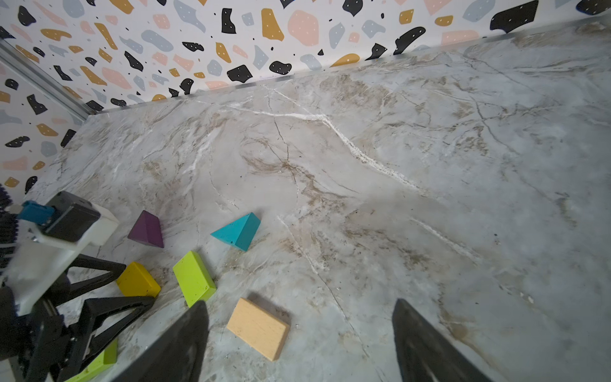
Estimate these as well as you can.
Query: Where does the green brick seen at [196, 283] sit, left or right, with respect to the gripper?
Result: Left.
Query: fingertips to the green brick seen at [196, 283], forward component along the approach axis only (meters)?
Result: Roughly 0.115m.
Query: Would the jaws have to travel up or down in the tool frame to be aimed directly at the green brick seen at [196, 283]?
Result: Down.
